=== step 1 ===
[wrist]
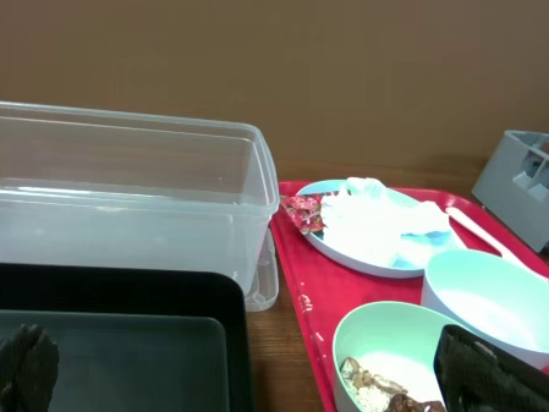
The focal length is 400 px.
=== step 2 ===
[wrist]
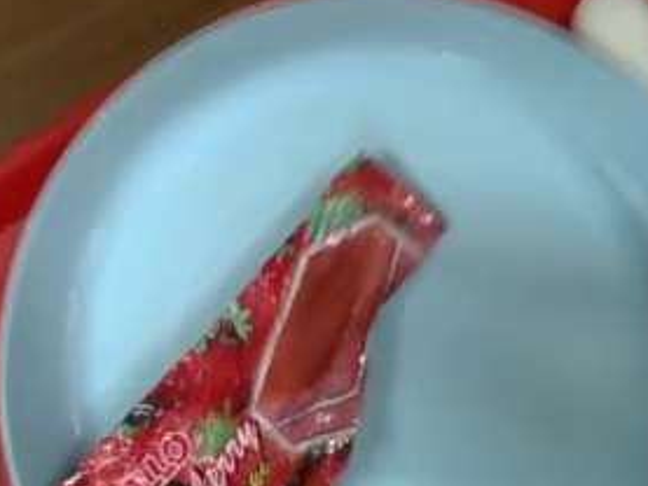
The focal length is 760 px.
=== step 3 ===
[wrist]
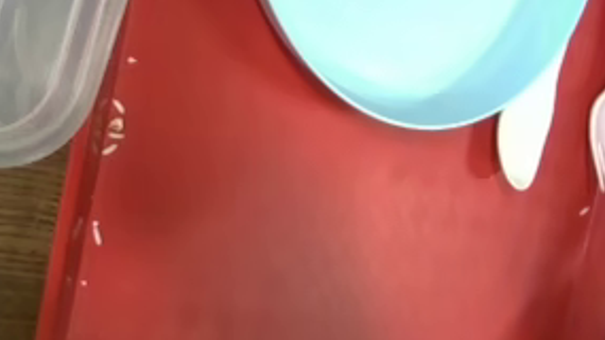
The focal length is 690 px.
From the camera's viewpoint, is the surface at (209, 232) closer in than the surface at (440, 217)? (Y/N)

Y

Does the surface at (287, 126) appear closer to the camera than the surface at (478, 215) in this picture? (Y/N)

Y

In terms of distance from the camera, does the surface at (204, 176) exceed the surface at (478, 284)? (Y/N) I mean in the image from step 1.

Y

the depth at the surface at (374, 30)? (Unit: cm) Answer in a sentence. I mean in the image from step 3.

The depth at the surface at (374, 30) is 29.8 centimetres.

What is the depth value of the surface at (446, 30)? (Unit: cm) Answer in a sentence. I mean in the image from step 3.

Seen from the camera, the surface at (446, 30) lies at a depth of 31.9 centimetres.

